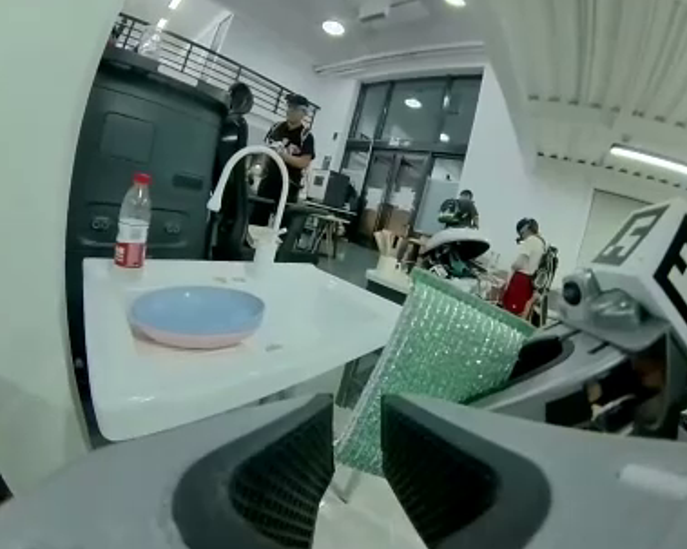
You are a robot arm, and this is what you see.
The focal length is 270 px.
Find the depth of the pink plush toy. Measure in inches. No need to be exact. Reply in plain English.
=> I can't tell, because I don't see any pink plush toy.
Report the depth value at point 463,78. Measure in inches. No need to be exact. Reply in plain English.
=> The distance between the lens and point 463,78 is 193 inches.
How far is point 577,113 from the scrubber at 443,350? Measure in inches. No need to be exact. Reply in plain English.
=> The 3D distance between point 577,113 and the scrubber at 443,350 comes to 154 inches.
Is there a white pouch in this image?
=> no
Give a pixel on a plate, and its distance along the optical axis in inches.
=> 196,317, 20 inches
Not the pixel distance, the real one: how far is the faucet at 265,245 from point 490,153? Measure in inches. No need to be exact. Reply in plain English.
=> Straight-line distance, the faucet at 265,245 to point 490,153: 208 inches.
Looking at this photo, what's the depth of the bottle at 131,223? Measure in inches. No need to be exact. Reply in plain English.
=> Along the camera's viewing axis, the bottle at 131,223 is 19 inches out.
